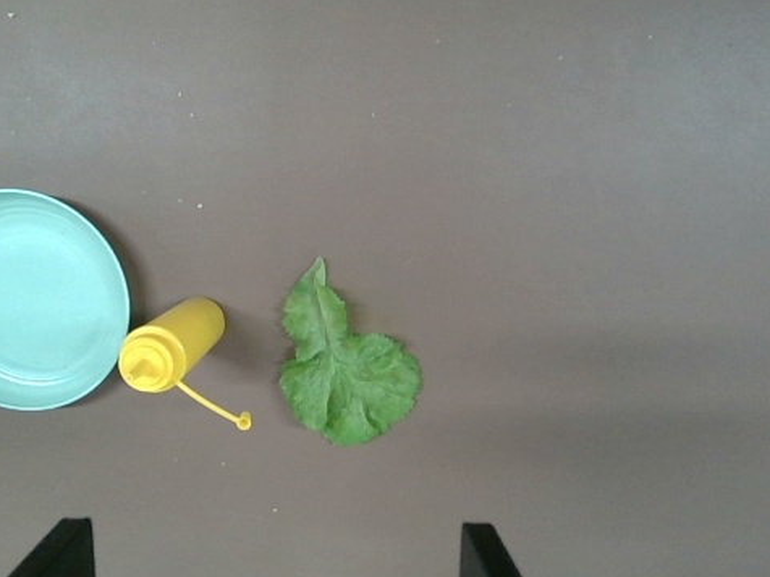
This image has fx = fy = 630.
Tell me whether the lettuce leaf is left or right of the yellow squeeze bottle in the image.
right

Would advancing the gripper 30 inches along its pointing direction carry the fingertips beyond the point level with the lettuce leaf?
yes

